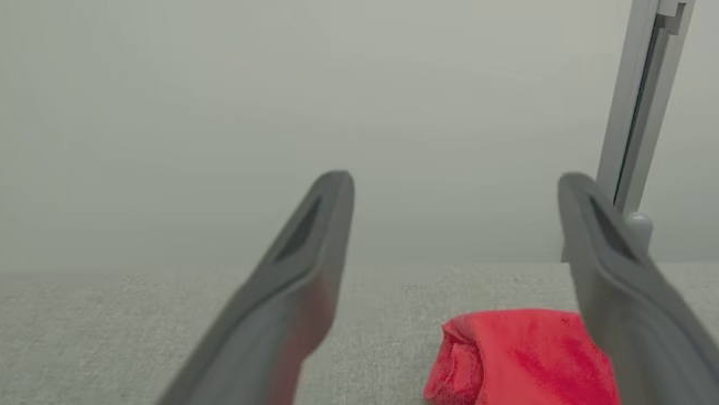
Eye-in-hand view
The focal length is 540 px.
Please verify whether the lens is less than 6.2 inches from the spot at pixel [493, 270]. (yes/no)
No
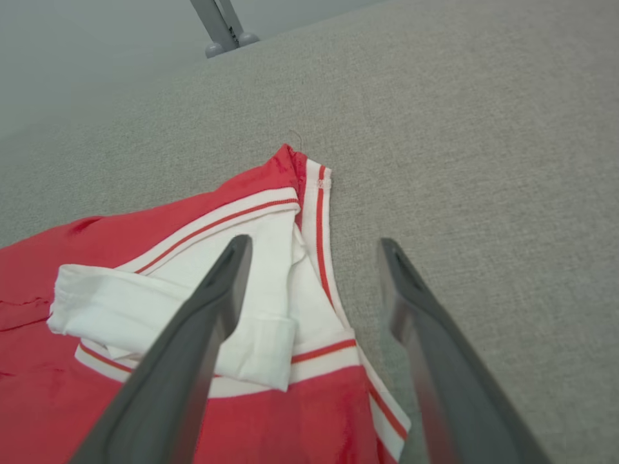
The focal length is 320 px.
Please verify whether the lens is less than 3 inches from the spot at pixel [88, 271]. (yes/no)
No
